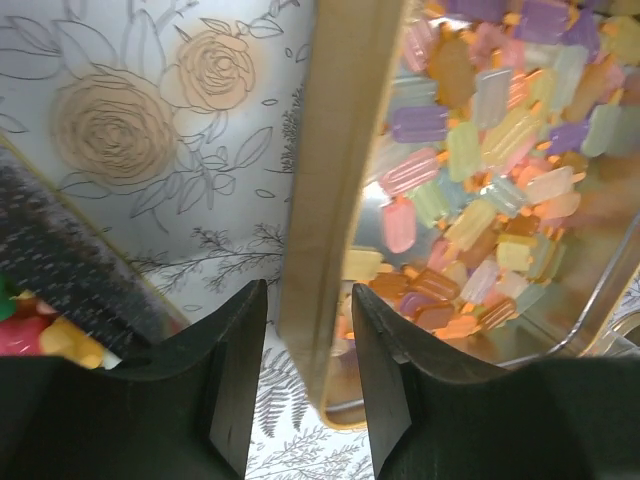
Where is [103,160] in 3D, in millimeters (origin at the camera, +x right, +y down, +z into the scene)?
(-73, -29, 136)

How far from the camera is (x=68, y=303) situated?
10.3cm

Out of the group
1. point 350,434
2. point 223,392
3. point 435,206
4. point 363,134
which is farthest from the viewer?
point 350,434

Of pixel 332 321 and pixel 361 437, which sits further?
pixel 361 437

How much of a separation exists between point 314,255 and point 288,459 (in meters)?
0.185

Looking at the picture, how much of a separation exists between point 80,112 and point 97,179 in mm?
23

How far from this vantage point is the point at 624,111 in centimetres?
19.7

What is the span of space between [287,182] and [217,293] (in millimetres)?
60

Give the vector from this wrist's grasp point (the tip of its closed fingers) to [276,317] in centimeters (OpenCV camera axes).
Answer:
(-1.7, 2.0, 5.2)

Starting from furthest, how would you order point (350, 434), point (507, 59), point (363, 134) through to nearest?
point (350, 434) > point (507, 59) > point (363, 134)

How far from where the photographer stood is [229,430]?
85 millimetres

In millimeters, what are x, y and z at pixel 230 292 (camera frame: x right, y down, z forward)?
(-38, 23, 183)

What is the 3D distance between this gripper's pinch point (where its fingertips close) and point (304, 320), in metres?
0.019

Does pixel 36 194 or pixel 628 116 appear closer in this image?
pixel 36 194

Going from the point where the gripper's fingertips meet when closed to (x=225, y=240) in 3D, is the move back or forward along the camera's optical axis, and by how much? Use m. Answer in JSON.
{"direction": "forward", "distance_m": 0.020}

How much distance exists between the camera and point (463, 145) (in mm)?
179

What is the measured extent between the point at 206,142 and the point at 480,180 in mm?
131

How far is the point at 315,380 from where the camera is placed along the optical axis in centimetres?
15.9

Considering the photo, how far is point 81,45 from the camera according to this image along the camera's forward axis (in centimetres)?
11.9

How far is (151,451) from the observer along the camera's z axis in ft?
0.173

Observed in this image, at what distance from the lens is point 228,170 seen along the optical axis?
0.155 metres

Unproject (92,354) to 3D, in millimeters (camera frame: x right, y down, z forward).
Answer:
(-82, 41, 145)

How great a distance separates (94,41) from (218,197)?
66 mm

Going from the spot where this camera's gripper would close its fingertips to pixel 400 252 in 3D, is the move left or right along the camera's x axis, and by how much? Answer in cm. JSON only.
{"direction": "right", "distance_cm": 4.6}

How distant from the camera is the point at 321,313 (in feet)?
0.484

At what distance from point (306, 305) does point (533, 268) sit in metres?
0.155
